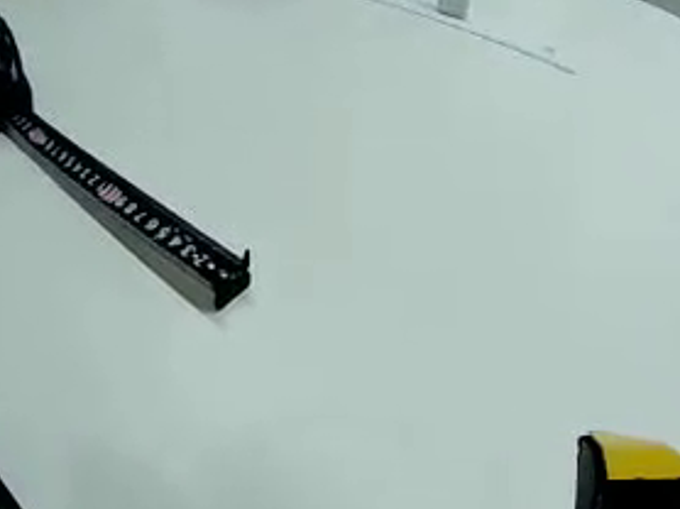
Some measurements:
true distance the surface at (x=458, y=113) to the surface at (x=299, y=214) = 18 centimetres
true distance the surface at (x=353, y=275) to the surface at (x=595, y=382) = 14 centimetres
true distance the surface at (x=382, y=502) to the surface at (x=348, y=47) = 40 centimetres
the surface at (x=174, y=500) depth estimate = 18 centimetres
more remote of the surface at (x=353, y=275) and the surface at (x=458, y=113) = the surface at (x=458, y=113)
